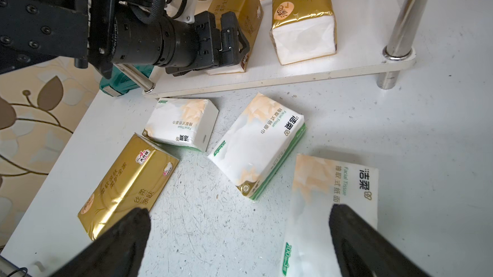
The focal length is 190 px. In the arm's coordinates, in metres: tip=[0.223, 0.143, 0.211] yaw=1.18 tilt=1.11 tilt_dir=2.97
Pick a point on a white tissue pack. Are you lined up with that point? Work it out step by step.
White tissue pack: at (181, 121)
Going straight down, the gripper lands at: (290, 237)
Offset right in the image ≈ -0.178 m
Offset up in the image ≈ 0.179 m
Image right, in the arm's axes = (cos(yaw), sin(yaw)) = (cos(1.18), sin(1.18)) = (0.381, 0.925)
Image up, in the arm's axes = (-sin(yaw), cos(yaw)) = (-0.925, 0.381)
Move = offset right × image right + offset up × image up = -0.178 × (0.381, 0.925) + 0.179 × (-0.925, 0.381) = (-0.233, -0.096) m
New position = tip + move = (0.223, 0.143) + (-0.233, -0.096) = (-0.010, 0.047) m
Distance to move = √((-0.233)² + (-0.096)²) = 0.252 m
Lined up (within 0.02 m)? 0.252 ≥ 0.02, so no
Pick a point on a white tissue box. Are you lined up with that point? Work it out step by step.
White tissue box: at (254, 147)
Going straight down, the gripper lands at: (290, 237)
Offset right in the image ≈ -0.034 m
Offset up in the image ≈ 0.107 m
Image right, in the arm's axes = (cos(yaw), sin(yaw)) = (cos(1.18), sin(1.18)) = (0.381, 0.925)
Image up, in the arm's axes = (-sin(yaw), cos(yaw)) = (-0.925, 0.381)
Move = offset right × image right + offset up × image up = -0.034 × (0.381, 0.925) + 0.107 × (-0.925, 0.381) = (-0.112, 0.009) m
New position = tip + move = (0.223, 0.143) + (-0.112, 0.009) = (0.111, 0.152) m
Distance to move = √((-0.112)² + 0.009²) = 0.112 m
Lined up (within 0.02 m)? 0.112 ≥ 0.02, so no
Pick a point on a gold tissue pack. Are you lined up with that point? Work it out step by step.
Gold tissue pack: at (131, 187)
Going straight down, the gripper lands at: (290, 237)
Offset right in the image ≈ -0.249 m
Offset up in the image ≈ 0.068 m
Image right, in the arm's axes = (cos(yaw), sin(yaw)) = (cos(1.18), sin(1.18)) = (0.381, 0.925)
Image up, in the arm's axes = (-sin(yaw), cos(yaw)) = (-0.925, 0.381)
Move = offset right × image right + offset up × image up = -0.249 × (0.381, 0.925) + 0.068 × (-0.925, 0.381) = (-0.158, -0.204) m
New position = tip + move = (0.223, 0.143) + (-0.158, -0.204) = (0.065, -0.061) m
Distance to move = √((-0.158)² + (-0.204)²) = 0.258 m
Lined up (within 0.02 m)? 0.258 ≥ 0.02, so no
